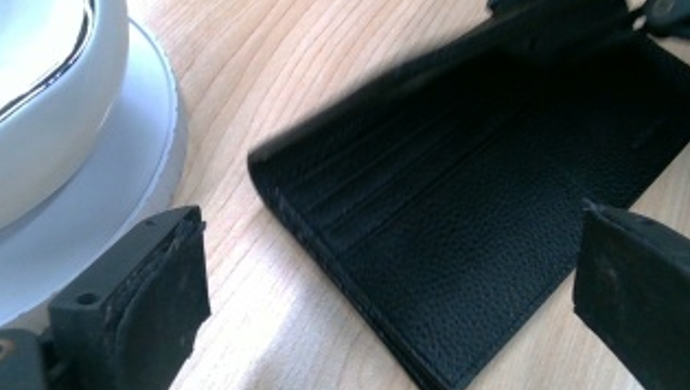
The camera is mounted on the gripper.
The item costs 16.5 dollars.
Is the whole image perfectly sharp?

No, it's somewhat soft and blurry.

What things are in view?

An open black wallet, a rounded white object with a wide base, dark gripper fingers and a light wooden table.

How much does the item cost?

16.5 dollars

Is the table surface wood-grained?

Yes, it is.

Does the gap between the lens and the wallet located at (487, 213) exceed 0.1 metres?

Yes.

